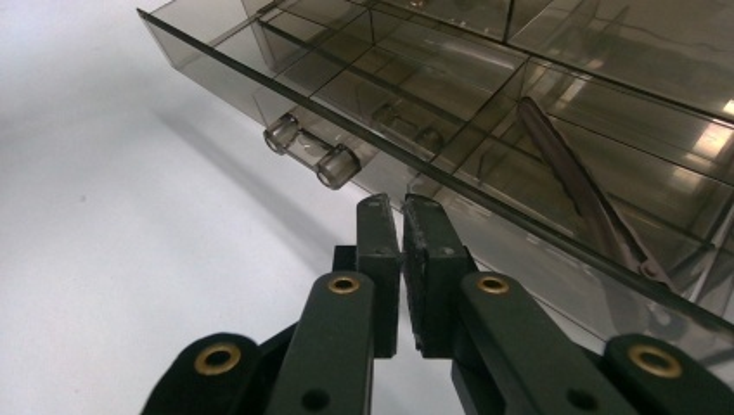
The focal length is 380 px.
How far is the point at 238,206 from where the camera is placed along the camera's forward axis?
18.0cm

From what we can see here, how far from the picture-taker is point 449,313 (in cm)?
7.5

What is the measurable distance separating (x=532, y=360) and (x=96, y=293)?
182 millimetres

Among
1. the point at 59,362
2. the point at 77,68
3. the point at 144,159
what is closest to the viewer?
the point at 59,362

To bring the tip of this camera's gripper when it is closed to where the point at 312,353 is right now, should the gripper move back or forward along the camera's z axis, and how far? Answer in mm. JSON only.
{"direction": "back", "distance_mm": 58}

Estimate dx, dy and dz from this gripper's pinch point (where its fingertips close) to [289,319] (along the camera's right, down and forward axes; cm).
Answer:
(-3.8, 3.6, 3.2)

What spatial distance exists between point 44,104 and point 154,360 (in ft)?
0.719

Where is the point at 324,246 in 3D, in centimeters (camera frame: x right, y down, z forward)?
(-1.8, 1.7, 16.1)

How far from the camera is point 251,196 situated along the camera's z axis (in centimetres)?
18.3

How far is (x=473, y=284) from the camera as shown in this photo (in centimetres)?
7.0

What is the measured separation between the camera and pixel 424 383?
4.93 inches

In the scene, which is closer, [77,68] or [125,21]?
[77,68]

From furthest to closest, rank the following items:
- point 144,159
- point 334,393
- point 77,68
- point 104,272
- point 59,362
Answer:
point 77,68, point 144,159, point 104,272, point 59,362, point 334,393

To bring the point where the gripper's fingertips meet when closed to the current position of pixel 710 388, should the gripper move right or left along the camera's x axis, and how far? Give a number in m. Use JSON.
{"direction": "right", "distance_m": 0.037}

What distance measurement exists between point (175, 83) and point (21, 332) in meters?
0.162

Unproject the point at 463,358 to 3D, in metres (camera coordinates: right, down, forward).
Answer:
(0.019, 0.029, 0.072)

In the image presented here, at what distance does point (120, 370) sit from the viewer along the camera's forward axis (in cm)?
14.3

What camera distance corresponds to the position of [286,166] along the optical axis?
0.190 m

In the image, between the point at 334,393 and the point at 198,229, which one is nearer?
the point at 334,393

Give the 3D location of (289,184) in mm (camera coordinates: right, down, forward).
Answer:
(-37, -11, 183)

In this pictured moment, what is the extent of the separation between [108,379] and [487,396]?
0.478ft

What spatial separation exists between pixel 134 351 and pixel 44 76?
24.6 centimetres

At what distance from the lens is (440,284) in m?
0.073

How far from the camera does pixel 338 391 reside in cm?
4.8

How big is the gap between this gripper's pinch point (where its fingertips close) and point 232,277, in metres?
0.083

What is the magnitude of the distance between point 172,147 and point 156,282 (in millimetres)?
84
